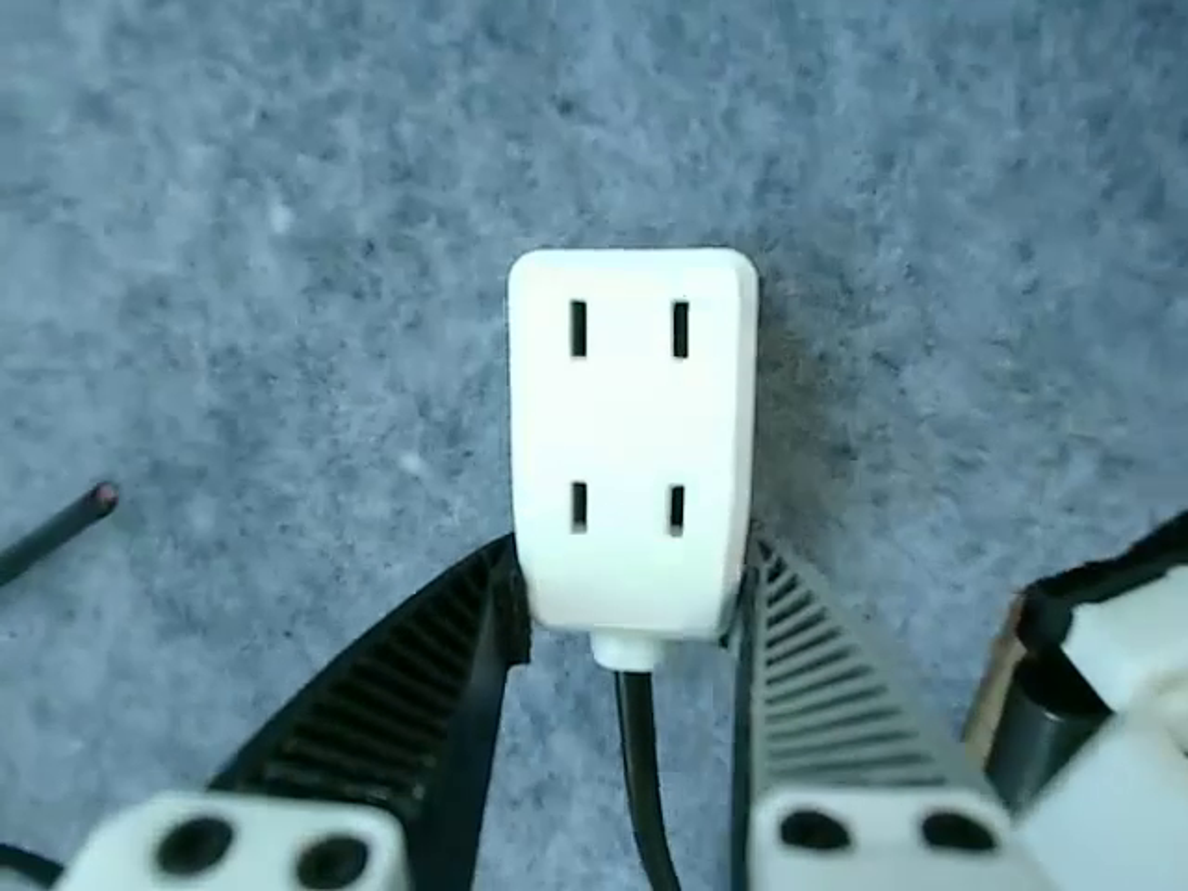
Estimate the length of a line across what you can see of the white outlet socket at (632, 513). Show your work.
Real size ~ 5.8 cm
Edges: (632, 249), (632, 671)
Size in the image = 671 - 249 = 422 px
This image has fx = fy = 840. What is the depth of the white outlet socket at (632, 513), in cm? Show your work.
Depth = focal length * real size / size in the image = 840 * 5.8 / 422 = 11.5 cm
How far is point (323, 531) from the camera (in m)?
0.132
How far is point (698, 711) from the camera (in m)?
0.150
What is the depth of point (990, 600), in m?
0.140
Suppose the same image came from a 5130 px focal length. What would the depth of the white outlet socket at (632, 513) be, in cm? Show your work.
Depth = focal length * real size / size in the image = 5130 * 5.8 / 422 = 70.5 cm
